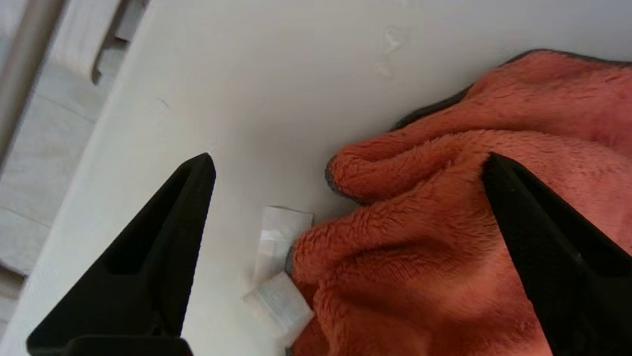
Tell which is farther away: the spot at pixel x=528, y=68 or the towel at x=461, y=227.
Answer: The spot at pixel x=528, y=68, by depth.
Estimate the camera's range to the spot at pixel x=595, y=192. A rough figure will do.
Answer: 12 cm.
How far away does the spot at pixel x=565, y=121 sit from the point where this was shot? A rough figure will do.
Answer: 13 cm or so.
